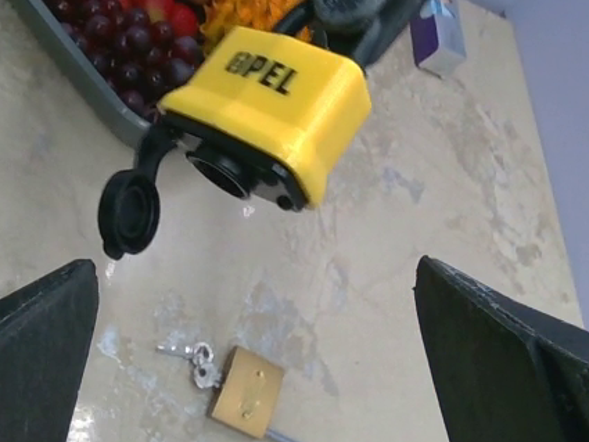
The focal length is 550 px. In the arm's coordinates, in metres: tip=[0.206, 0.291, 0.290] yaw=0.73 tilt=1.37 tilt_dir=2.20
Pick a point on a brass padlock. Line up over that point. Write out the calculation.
Brass padlock: pixel (250, 387)
Spot straight below the gripper: (70, 392)
Offset right in the picture ~ 0.128 m
Offset up in the picture ~ 0.011 m
Picture right, in the arm's axes = (cos(yaw), sin(yaw)) = (cos(0.73), sin(0.73)) = (0.745, 0.667)
Picture up, in the arm's axes = (-sin(yaw), cos(yaw)) = (-0.667, 0.745)
Move = offset right * picture right + offset up * picture up = 0.128 * (0.745, 0.667) + 0.011 * (-0.667, 0.745) = (0.088, 0.094) m
Target = tip + move = (0.206, 0.291) + (0.088, 0.094) = (0.294, 0.385) m
Distance to move = sqrt(0.088**2 + 0.094**2) = 0.129 m
Lined up before moving (within 0.02 m)? 0.129 >= 0.02, so no
